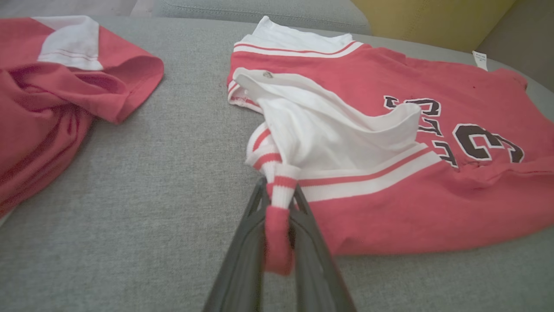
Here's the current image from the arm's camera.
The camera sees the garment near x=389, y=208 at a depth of 132 mm.
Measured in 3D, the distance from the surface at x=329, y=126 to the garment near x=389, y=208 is 64 mm.
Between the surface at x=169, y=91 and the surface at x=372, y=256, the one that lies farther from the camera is the surface at x=169, y=91.
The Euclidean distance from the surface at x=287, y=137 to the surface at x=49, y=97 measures 141 mm.
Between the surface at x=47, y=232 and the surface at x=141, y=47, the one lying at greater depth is the surface at x=141, y=47.
